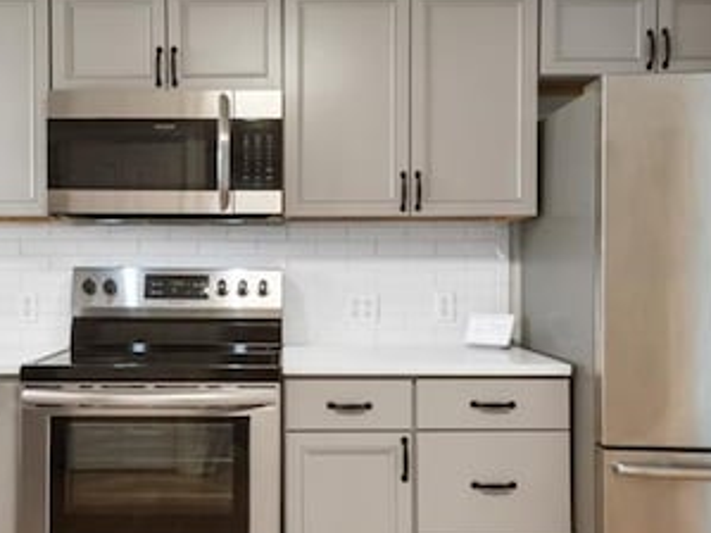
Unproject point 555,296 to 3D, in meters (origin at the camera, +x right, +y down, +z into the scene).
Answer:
(0.64, 0.10, 3.26)

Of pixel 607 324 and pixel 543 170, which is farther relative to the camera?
pixel 543 170

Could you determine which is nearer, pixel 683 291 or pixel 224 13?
pixel 683 291

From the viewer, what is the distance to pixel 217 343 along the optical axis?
3559 millimetres

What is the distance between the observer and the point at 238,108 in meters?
3.26

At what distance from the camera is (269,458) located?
2959mm

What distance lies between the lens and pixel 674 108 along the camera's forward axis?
9.18 ft

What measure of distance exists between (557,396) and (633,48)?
4.02 ft

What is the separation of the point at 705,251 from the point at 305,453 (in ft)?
4.20

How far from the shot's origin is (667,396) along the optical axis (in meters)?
2.82

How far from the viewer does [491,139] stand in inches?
134

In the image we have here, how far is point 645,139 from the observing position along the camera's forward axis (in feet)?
9.19

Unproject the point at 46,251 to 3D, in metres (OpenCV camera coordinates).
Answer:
(-1.15, -0.06, 3.61)

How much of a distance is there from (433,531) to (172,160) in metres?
1.45

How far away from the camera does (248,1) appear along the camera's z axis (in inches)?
131

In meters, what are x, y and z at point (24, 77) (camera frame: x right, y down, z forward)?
(-1.12, -0.64, 3.27)

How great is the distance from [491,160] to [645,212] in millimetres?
715

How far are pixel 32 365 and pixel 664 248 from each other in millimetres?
1851

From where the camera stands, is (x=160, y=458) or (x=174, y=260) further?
(x=174, y=260)

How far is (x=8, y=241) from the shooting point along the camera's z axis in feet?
11.8

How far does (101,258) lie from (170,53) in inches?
32.1
